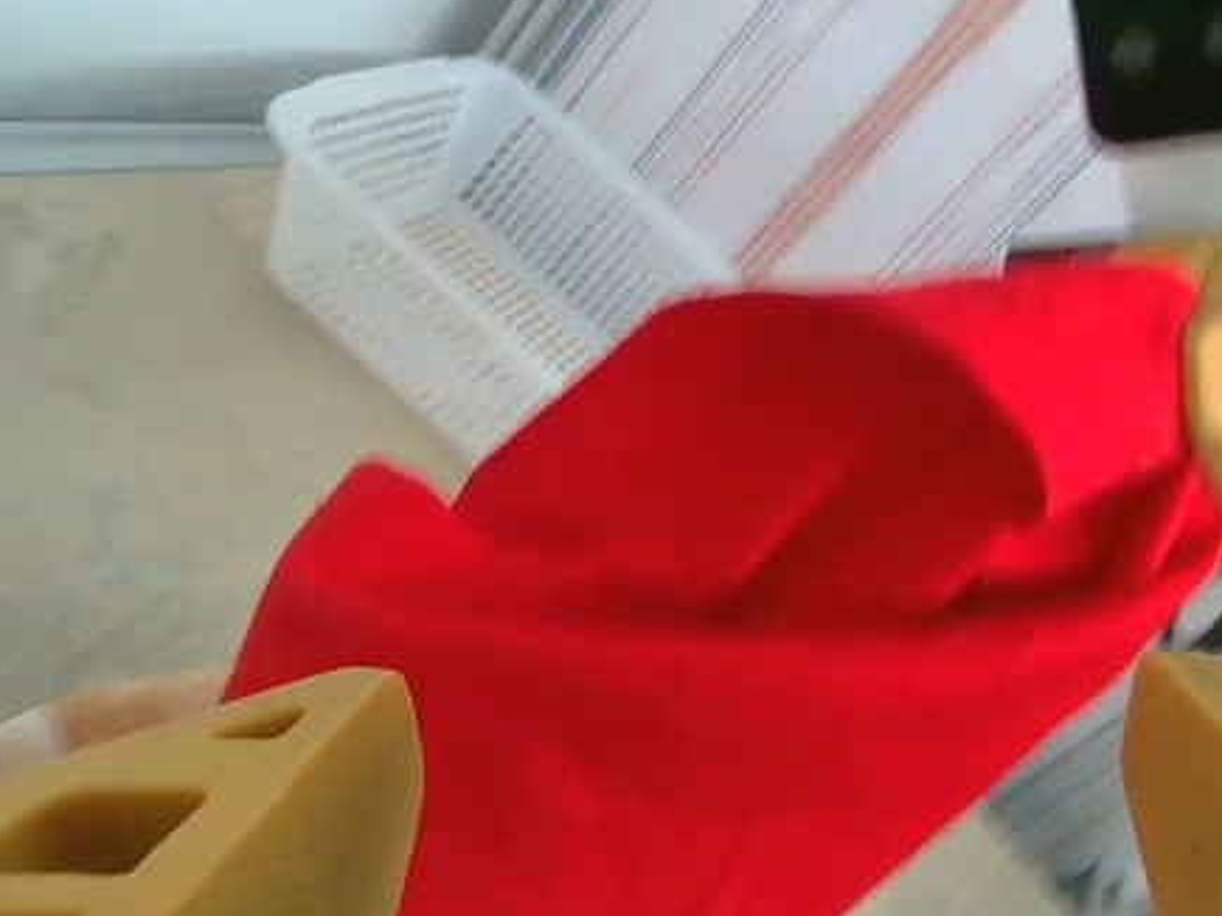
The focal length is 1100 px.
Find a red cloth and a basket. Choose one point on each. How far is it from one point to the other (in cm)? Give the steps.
Red cloth: pixel (773, 594), depth ≈ 15.8 cm
Basket: pixel (462, 231), depth ≈ 78.8 cm
Offset in the image plane ≈ 23.3 cm
Depth offset = 78.8 - 15.8 = 63.0 cm
Distance = sqrt(offset in the image plane^2 + depth offset^2) = sqrt(23.3^2 + 63.0^2) = 67.2 cm
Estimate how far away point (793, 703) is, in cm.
15.0
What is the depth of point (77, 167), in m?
0.597
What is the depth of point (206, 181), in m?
0.653
